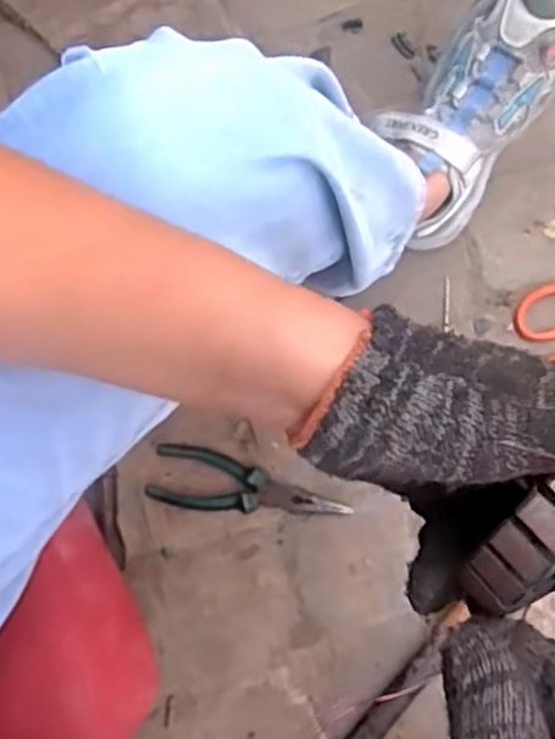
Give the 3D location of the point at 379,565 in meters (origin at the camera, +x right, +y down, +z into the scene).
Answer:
(0.095, 0.180, 0.733)

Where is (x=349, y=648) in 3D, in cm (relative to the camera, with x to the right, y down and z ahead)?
(6.6, 25.3, 72.7)

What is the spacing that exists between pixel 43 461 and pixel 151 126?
0.176 meters

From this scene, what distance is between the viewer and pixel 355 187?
0.476m

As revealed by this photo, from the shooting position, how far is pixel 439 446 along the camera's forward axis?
0.225 metres

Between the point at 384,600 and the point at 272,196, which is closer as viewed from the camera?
the point at 272,196

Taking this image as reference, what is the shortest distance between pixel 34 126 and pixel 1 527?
206 mm

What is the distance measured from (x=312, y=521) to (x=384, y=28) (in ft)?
1.689

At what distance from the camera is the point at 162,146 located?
1.018 ft

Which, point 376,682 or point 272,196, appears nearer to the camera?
point 272,196

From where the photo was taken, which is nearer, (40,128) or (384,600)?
(40,128)

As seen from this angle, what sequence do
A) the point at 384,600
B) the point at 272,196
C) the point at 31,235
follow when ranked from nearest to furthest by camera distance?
1. the point at 31,235
2. the point at 272,196
3. the point at 384,600

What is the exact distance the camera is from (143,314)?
0.819ft

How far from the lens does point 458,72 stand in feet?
2.179

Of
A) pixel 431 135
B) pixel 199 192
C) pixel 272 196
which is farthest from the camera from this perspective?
pixel 431 135

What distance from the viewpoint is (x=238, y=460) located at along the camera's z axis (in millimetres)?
767

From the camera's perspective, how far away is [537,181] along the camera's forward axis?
0.781 metres

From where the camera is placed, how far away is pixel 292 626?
2.413 feet

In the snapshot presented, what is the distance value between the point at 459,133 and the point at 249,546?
417 mm

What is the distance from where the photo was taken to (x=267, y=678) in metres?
0.725

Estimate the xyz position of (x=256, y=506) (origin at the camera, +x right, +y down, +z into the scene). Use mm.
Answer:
(-18, 127, 744)

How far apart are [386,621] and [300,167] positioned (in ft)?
1.638

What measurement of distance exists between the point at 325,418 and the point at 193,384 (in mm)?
49
